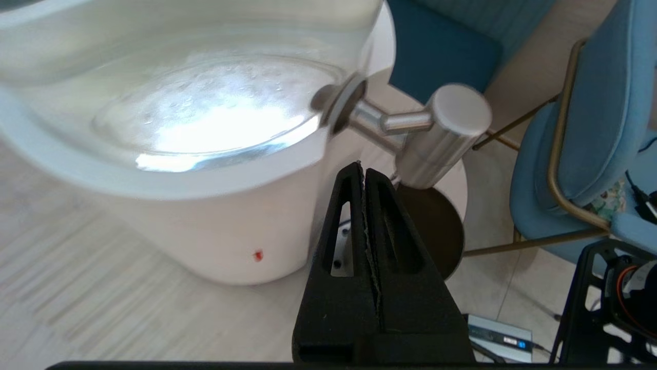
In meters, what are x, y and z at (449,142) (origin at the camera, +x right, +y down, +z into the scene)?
(0.048, -0.019, 0.135)

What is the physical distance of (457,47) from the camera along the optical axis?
1000 mm

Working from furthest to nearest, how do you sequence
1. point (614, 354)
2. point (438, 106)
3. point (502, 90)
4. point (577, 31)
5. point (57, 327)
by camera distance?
1. point (502, 90)
2. point (577, 31)
3. point (614, 354)
4. point (57, 327)
5. point (438, 106)

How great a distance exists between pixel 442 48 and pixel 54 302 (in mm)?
1047

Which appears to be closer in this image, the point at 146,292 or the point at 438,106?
the point at 438,106

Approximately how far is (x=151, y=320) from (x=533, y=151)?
98.8cm

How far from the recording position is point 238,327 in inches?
13.33

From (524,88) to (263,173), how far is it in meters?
1.28

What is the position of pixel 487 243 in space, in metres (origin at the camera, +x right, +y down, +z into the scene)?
(0.593, 0.204, 1.266)

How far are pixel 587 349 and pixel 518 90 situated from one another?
100.3 centimetres

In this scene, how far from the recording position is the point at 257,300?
13.83 inches

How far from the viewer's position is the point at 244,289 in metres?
0.35

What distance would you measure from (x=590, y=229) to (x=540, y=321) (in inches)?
25.42

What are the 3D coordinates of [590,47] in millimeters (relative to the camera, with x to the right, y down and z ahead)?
(547, -300, 701)

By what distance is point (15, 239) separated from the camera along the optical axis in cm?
35.7

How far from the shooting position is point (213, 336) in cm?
33.3

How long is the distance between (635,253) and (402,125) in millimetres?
501

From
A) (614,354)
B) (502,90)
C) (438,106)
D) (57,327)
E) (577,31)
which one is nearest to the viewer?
(438,106)

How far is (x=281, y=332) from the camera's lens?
339 mm

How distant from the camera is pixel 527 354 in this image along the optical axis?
102.4cm

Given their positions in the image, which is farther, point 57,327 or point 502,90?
point 502,90

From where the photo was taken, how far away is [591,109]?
62.6cm

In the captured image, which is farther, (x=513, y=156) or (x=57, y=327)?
(x=513, y=156)
